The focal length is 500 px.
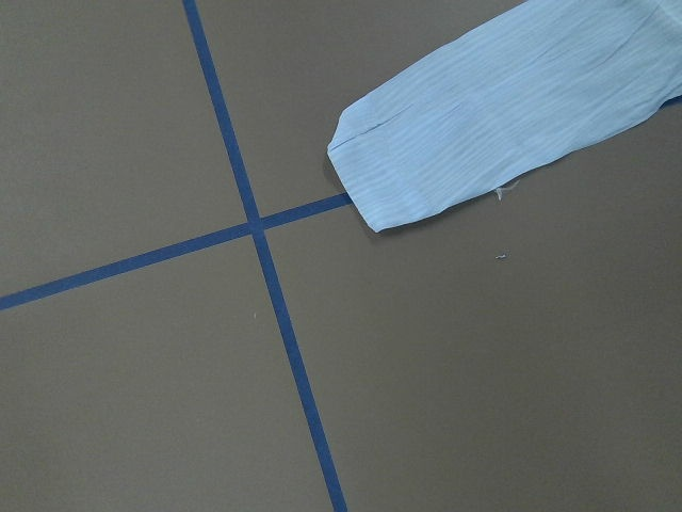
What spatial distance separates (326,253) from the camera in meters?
0.39

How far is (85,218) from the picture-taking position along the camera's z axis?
39.3 centimetres

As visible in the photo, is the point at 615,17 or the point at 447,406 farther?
the point at 615,17

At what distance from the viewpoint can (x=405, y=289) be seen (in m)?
0.39

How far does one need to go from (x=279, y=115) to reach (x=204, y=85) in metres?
0.07

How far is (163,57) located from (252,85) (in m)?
0.08

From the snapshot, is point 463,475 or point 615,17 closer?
point 463,475

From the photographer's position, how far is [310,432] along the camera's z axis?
1.250 ft

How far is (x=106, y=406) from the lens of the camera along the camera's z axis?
15.00 inches

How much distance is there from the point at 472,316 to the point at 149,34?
0.35 meters

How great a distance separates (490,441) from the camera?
381 millimetres

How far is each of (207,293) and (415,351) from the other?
169 mm

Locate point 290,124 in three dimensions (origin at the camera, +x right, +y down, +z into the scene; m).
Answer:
(-0.041, -0.109, 0.401)

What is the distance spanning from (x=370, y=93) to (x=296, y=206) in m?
0.11

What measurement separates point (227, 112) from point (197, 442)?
260 mm

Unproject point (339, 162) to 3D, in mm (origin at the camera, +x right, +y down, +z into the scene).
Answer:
(-2, -76, 393)

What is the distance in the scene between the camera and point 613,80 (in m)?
0.40

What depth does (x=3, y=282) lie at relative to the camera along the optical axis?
0.39m

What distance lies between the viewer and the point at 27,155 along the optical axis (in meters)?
0.40

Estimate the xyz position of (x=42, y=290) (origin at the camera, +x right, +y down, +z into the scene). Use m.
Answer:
(-0.235, 0.025, 0.388)
